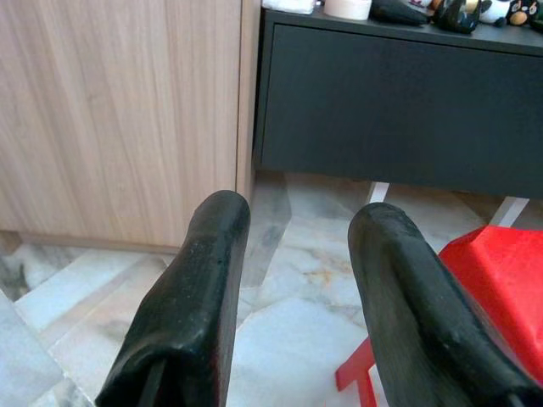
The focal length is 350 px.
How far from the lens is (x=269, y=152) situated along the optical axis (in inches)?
32.25

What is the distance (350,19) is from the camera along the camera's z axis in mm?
673

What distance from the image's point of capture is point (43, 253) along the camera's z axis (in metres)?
0.845

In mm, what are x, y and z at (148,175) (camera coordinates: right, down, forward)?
(-246, -47, 671)

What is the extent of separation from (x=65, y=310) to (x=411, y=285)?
2.781 feet

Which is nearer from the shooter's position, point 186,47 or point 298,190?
point 186,47

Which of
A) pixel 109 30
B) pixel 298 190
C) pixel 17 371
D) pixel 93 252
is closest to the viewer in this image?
pixel 109 30

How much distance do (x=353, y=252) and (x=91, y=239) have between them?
81.6cm

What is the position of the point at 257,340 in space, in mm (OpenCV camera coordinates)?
(-39, 298, 730)

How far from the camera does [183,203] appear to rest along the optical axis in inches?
27.98

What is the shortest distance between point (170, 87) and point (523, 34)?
0.757 m

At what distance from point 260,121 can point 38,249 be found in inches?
24.79

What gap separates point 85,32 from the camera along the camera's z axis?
51.6cm

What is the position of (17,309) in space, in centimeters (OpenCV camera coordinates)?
(-54.2, 23.1, 72.3)

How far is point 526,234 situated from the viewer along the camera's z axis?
0.392 meters

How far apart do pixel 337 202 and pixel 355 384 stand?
58.9 centimetres

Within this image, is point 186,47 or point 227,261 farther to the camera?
point 186,47

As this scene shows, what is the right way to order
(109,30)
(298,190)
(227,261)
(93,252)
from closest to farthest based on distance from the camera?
(227,261)
(109,30)
(93,252)
(298,190)

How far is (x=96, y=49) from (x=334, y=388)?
72.4 cm

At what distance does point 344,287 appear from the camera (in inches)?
33.99

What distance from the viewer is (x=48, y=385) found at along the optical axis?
2.031 ft

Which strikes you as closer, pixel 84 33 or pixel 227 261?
pixel 227 261

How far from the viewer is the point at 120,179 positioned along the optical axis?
679 mm
